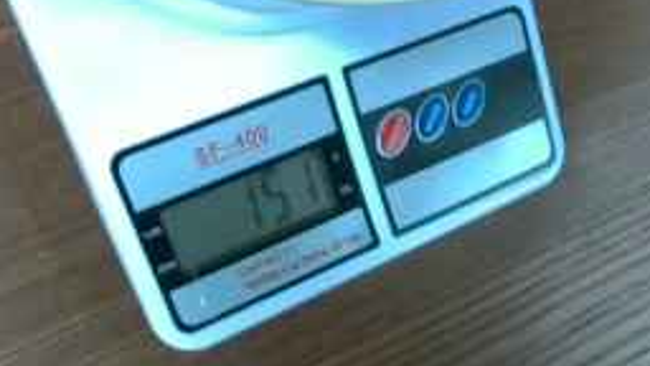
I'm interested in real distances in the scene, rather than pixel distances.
Please compute the straight-line distance between point (349, 204) and point (97, 313). No need to be exact.
Answer: About 0.08 m.
From where this photo was taken, how far away is point (79, 85)? No need to be exact.
Answer: About 0.22 m.
For my depth test, please say which of point (549, 184) and point (349, 204) is the farther object.
Answer: Point (549, 184).
depth from camera for point (19, 189)
No need to be exact.
Answer: About 0.24 m.
How far is point (11, 237) from me, looking through this camera? No need to be exact.
Answer: About 0.24 m.
how far is it point (430, 80) to point (19, 189)
No need to be exact.
Answer: About 0.13 m.
What is the distance between the camera and point (430, 80)? No need to be exact.
Answer: About 0.26 m.
If I'm looking through this camera, how far away is point (97, 313)? No need to be exact.
Answer: About 0.25 m.
